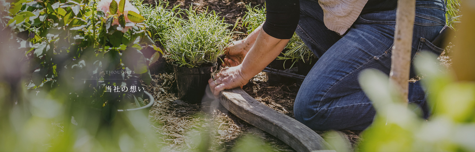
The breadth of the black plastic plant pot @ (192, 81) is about 15 centimetres.
